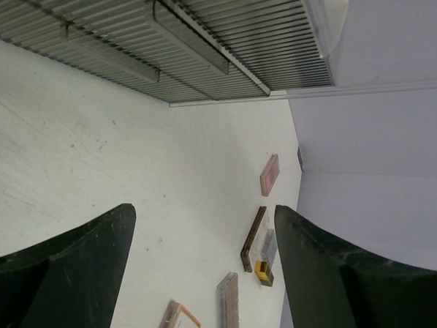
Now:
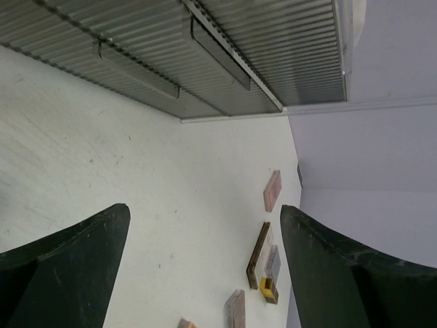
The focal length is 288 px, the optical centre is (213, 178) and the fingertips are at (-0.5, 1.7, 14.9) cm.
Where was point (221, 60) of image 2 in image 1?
[192, 43]
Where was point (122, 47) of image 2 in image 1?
[91, 30]
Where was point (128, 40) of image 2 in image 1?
[95, 23]
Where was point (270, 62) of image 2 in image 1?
[249, 45]
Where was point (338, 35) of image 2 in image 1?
[308, 17]
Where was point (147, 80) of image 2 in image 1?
[123, 64]
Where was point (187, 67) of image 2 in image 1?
[162, 51]
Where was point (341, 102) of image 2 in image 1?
[329, 86]
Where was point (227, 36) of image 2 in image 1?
[198, 18]
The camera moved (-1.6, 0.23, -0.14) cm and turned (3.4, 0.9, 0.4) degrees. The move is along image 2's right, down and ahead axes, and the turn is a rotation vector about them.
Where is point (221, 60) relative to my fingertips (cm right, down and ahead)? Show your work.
In image 1: (192, 43)
Lens distortion: small
Without the rotation = (192, 43) rotated by (-3.4, -0.9, -0.4) degrees = (187, 63)
Parallax in x = 187 − 221 = -34 px
Pixels from centre = 187 − 213 = -26 px
Depth = (focal length × move right − pixels from centre × move ahead) ÷ parallax = (288 × (-1.6) − (-26) × (-0.14)) ÷ (-34) = (-460.8 − 3.64) ÷ (-34) = -464.44 ÷ (-34) = 13.7 cm
Right of the camera = (x − centre x) × depth ÷ focal length = (221 − 213) × 13.7 ÷ 288 = 0.4 cm
Down from the camera = (y − centre y) × depth ÷ focal length = (60 − 178) × 13.7 ÷ 288 = -5.6 cm
Offset = (right, down, depth) − fingertips = (0.4, -5.6, 13.7) − (-0.5, 1.7, 14.9) = (0.9, -7.3, -1.2) cm
Would the fingertips close on that exact spot? no
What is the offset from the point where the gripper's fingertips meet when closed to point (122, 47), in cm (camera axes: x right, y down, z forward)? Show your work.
In image 1: (91, 30)
Lens distortion: small
Without the rotation = (91, 30) rotated by (-3.4, -0.9, -0.4) degrees = (88, 51)
Parallax in x = 88 − 122 = -34 px
Pixels from centre = 88 − 213 = -125 px
Depth = (focal length × move right − pixels from centre × move ahead) ÷ parallax = (288 × (-1.6) − (-125) × (-0.14)) ÷ (-34) = (-460.8 − 17.5) ÷ (-34) = -478.3 ÷ (-34) = 14.1 cm
Right of the camera = (x − centre x) × depth ÷ focal length = (122 − 213) × 14.1 ÷ 288 = -4.5 cm
Down from the camera = (y − centre y) × depth ÷ focal length = (47 − 178) × 14.1 ÷ 288 = -6.4 cm
Offset = (right, down, depth) − fingertips = (-4.5, -6.4, 14.1) − (-0.5, 1.7, 14.9) = (-4.0, -8.1, -0.8) cm
Would the fingertips close on that exact spot? no
